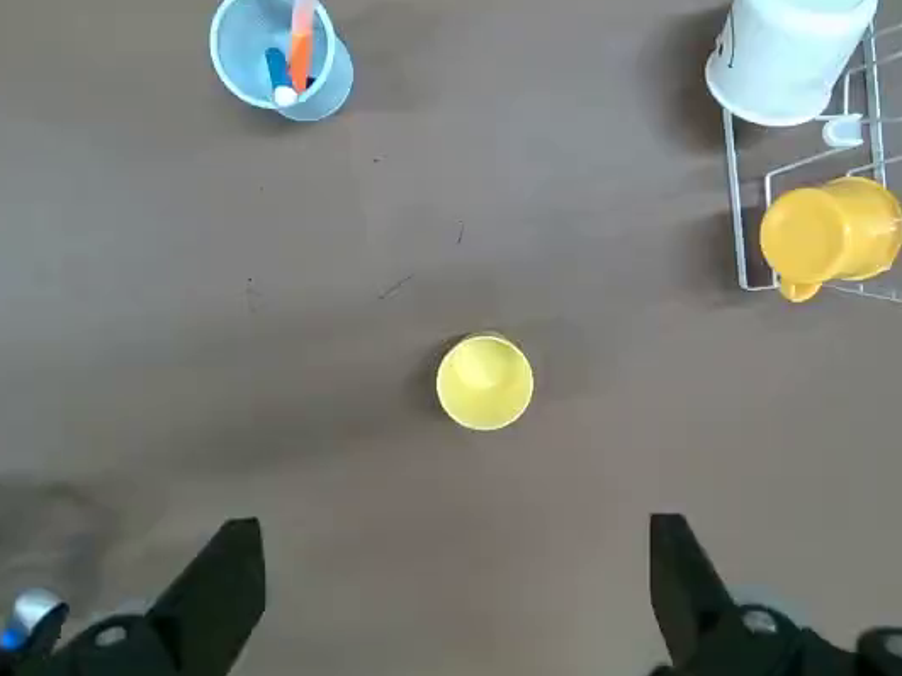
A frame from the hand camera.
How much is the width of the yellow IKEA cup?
~8.0 centimeters
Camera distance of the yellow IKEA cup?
~56.9 centimeters
